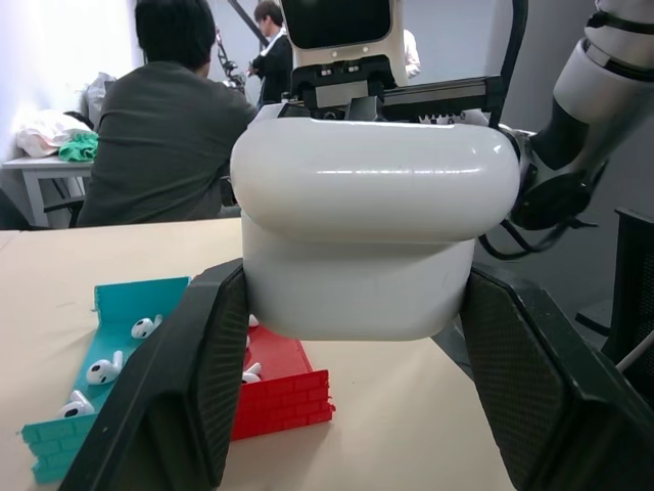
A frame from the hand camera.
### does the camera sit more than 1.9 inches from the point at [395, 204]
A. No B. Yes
B

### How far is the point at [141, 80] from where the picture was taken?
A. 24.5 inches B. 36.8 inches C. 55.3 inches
B

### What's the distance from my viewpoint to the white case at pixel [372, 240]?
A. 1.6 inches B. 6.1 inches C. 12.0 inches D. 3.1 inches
D

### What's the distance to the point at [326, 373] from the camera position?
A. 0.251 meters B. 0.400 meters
A

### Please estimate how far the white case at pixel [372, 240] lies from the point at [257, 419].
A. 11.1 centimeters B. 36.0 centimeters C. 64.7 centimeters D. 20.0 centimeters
D

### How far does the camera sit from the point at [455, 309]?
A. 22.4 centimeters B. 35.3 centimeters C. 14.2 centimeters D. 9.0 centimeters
D

